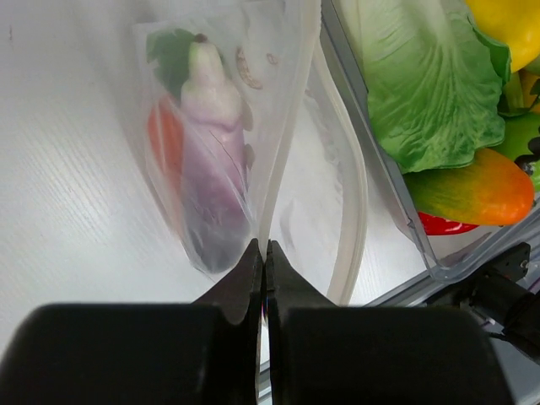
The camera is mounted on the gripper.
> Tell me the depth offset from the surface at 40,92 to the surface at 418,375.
Around -196 millimeters
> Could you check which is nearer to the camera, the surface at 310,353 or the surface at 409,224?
The surface at 310,353
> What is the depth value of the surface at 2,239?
Around 250 millimeters
